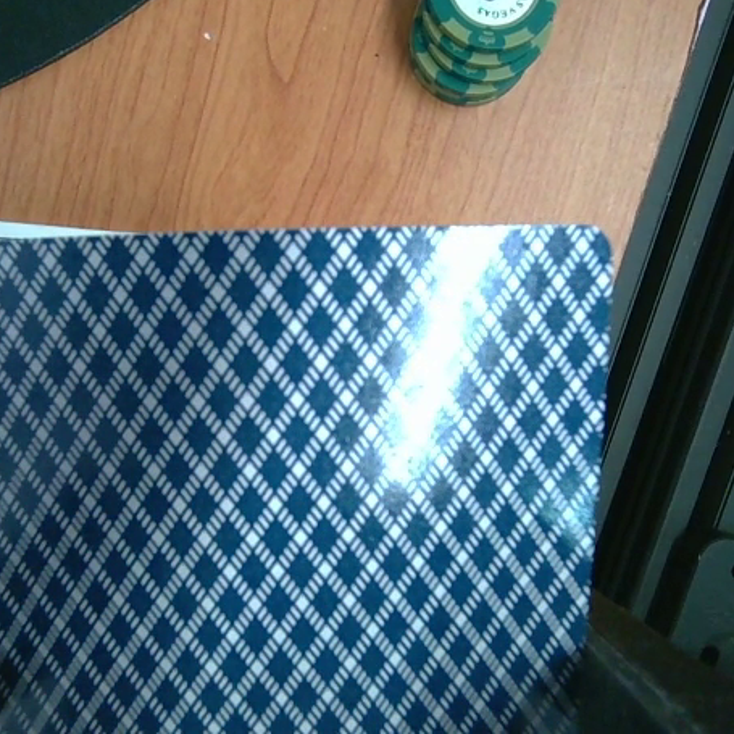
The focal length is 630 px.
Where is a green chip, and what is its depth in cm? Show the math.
Position in the image: (487, 4)
Edge pixels: (428, 5), (557, 5)
Size in pixels = 557 - 428 = 129 px
True size ≈ 3.8 cm
Distance from the camera = focal length × true size / size in pixels = 630 × 3.8 / 129 = 18.6 cm
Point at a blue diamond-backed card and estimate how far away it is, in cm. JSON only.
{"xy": [279, 468], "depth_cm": 5.8}
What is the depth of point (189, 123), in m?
0.209
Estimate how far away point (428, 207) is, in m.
0.210
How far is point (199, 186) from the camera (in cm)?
21.0
